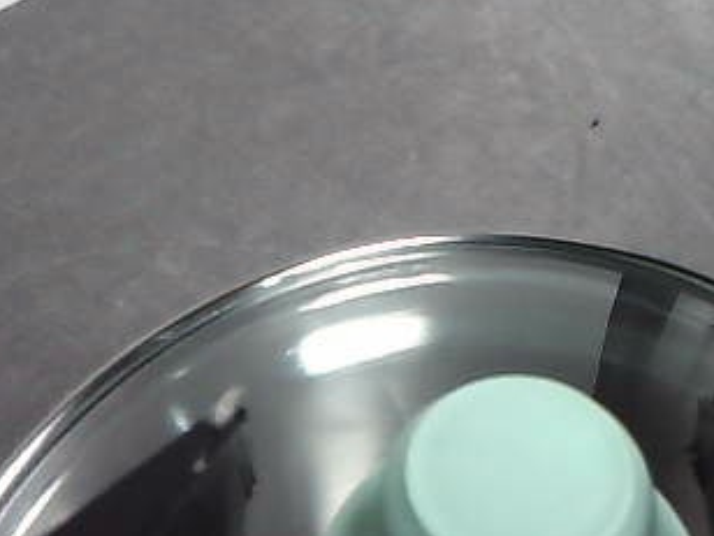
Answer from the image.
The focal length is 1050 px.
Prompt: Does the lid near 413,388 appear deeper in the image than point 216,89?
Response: No

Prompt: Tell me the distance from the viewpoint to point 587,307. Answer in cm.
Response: 20.1cm

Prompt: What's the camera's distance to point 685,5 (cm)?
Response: 52.1cm

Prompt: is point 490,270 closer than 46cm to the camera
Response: Yes

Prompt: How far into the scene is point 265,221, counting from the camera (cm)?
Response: 42.2cm

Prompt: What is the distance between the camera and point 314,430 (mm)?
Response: 201mm

